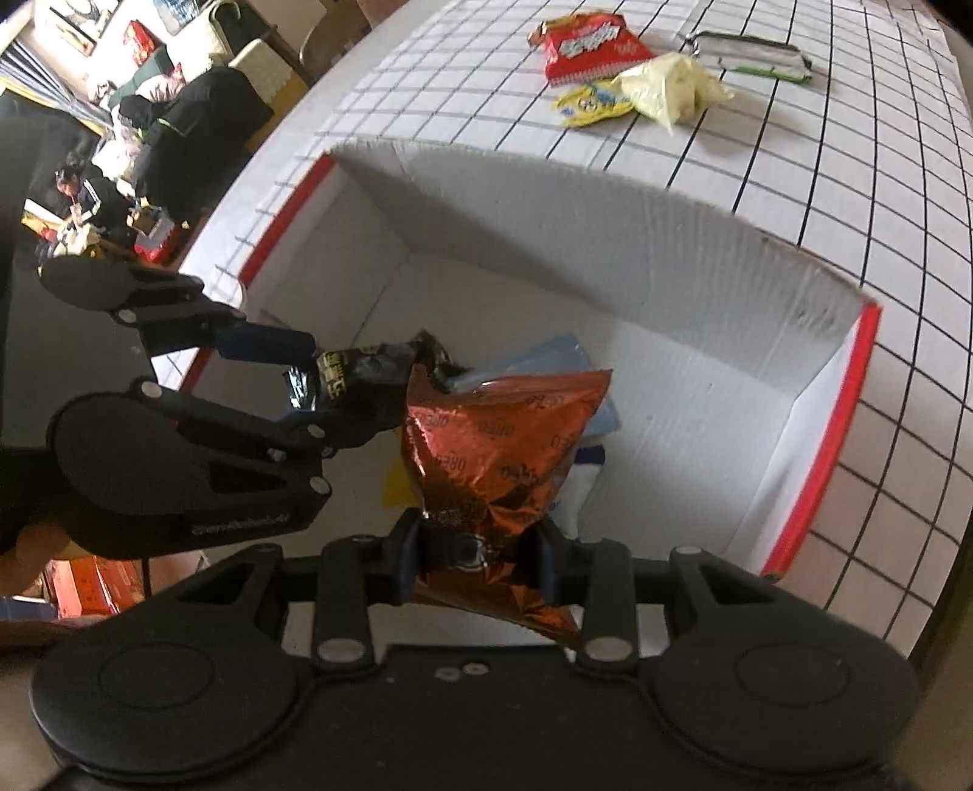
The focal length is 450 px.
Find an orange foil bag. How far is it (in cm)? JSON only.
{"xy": [488, 454], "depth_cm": 12.0}
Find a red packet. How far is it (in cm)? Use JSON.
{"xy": [585, 47], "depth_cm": 28.4}
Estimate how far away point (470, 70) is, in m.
0.366
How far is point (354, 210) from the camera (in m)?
0.257
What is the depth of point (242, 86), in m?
1.280
